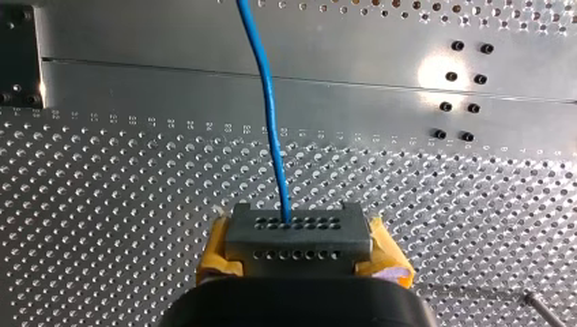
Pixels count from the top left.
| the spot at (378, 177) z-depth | 17.9 inches |
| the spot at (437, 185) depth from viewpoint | 18.1 inches |
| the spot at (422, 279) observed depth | 19.6 inches |
